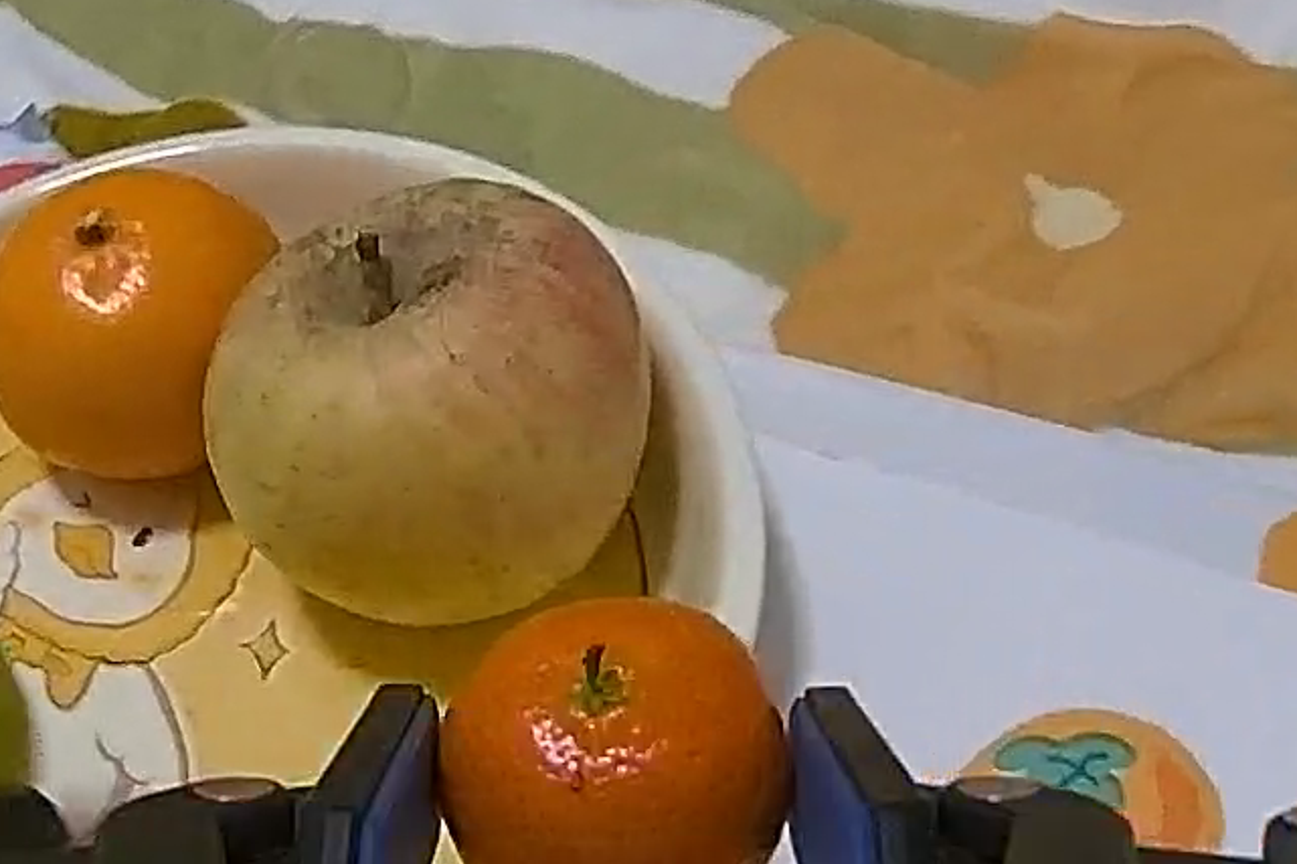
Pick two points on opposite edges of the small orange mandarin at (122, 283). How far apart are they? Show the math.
Real span ≈ 5.7 cm
Opposite edges: (61, 466), (161, 169)
Apparent span = √((161 − 61)² + (466 − 169)²) = 313 px
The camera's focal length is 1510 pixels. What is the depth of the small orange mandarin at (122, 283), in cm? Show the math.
Distance = focal length × real span / apparent span = 1510 × 5.7 / 313 = 27.5 cm
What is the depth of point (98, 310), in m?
0.254
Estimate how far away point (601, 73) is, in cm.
62.4
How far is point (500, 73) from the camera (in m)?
0.640
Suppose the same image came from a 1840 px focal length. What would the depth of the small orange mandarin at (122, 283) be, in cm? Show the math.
Distance = focal length × real span / apparent span = 1840 × 5.7 / 313 = 33.5 cm
